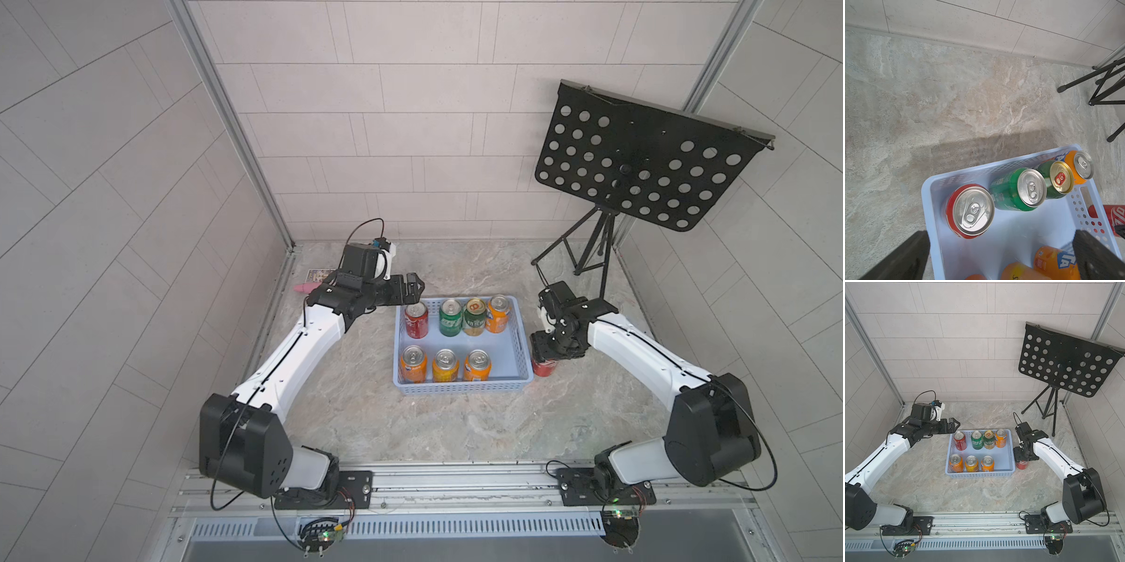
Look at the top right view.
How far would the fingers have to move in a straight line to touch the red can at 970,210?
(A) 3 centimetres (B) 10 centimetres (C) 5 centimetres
B
